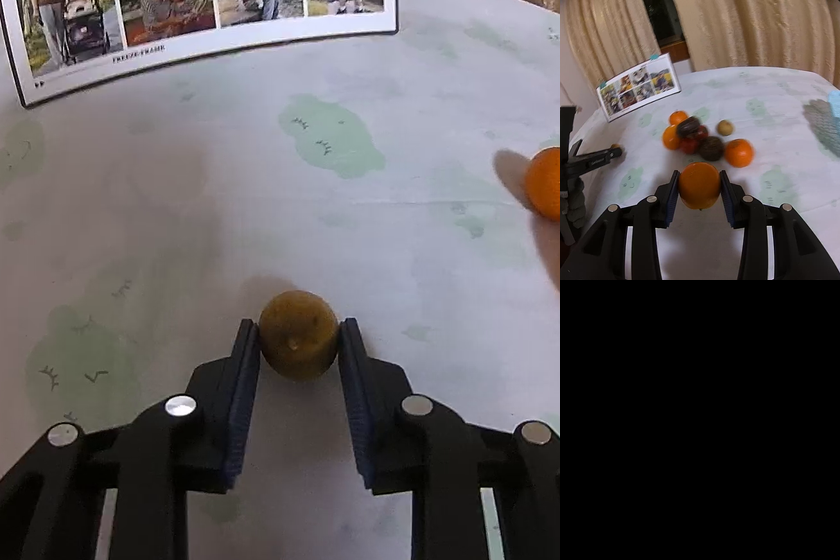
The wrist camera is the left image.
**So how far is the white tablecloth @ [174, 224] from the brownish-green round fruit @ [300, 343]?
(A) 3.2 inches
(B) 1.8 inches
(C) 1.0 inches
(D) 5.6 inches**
A

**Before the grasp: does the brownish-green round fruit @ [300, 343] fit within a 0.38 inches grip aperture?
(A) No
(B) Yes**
A

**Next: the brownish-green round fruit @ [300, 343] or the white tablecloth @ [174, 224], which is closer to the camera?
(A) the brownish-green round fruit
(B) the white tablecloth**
A

